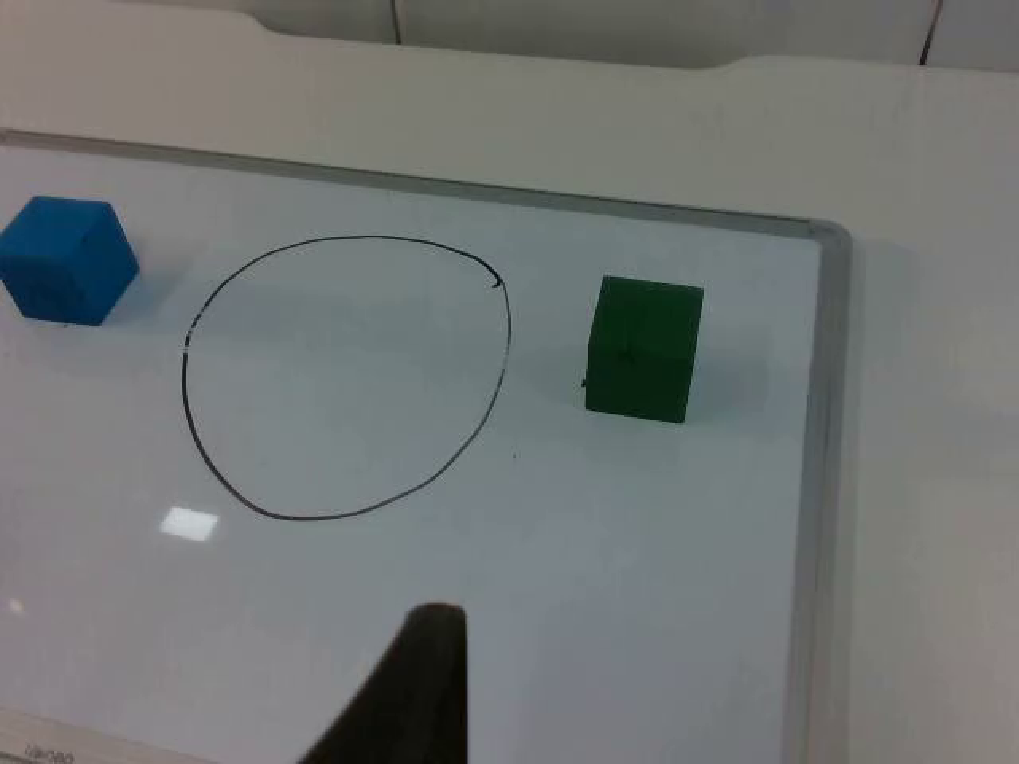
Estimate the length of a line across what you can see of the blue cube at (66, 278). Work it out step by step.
Physical span ≈ 6.7 cm
Opposite edges: (63, 322), (73, 199)
Span in the image = √((73 − 63)² + (322 − 199)²) = 123 px
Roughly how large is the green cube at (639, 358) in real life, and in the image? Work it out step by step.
Physical span ≈ 6.6 cm
Opposite edges: (632, 415), (651, 281)
Span in the image = √((651 − 632)² + (415 − 281)²) = 135 px
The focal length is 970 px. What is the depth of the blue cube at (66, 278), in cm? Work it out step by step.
Depth = focal length × physical span ÷ span in the image = 970 × 6.7 ÷ 123 = 52.8 cm
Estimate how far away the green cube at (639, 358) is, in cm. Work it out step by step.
Depth = focal length × physical span ÷ span in the image = 970 × 6.6 ÷ 135 = 47.4 cm
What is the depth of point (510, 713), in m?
0.385
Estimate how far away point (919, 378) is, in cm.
49.0
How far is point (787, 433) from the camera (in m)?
0.469
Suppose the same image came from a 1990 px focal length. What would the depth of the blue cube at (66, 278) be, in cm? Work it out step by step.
Depth = focal length × physical span ÷ span in the image = 1990 × 6.7 ÷ 123 = 108.4 cm
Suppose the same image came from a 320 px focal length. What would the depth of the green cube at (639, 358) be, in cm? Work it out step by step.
Depth = focal length × physical span ÷ span in the image = 320 × 6.6 ÷ 135 = 15.6 cm
